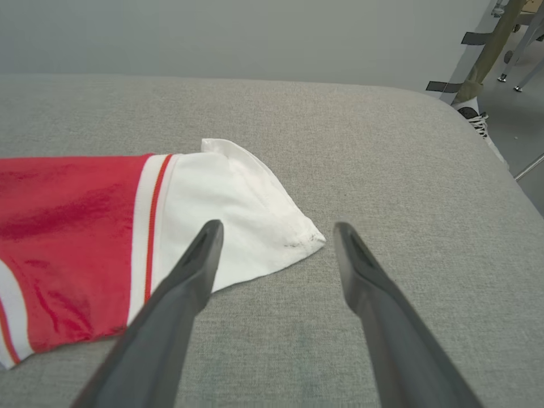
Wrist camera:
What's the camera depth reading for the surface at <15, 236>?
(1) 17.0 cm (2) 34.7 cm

(1) 17.0 cm

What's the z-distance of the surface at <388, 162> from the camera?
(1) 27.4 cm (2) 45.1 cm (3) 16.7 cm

(1) 27.4 cm

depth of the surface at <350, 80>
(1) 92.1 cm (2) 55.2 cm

(2) 55.2 cm

